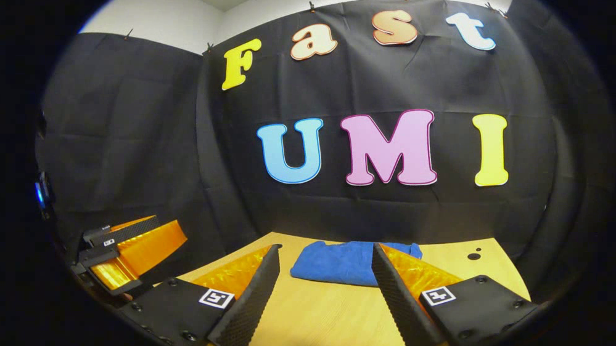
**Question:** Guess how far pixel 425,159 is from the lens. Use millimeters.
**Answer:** 634 mm

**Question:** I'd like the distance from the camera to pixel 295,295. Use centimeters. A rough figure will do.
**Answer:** 52 cm

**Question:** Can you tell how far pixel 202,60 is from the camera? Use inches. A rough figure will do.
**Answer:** 40 in

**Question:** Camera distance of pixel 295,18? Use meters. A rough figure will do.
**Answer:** 0.74 m

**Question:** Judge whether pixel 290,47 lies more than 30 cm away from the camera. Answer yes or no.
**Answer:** Yes

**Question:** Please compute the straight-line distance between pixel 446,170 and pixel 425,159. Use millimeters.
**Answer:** 97 mm

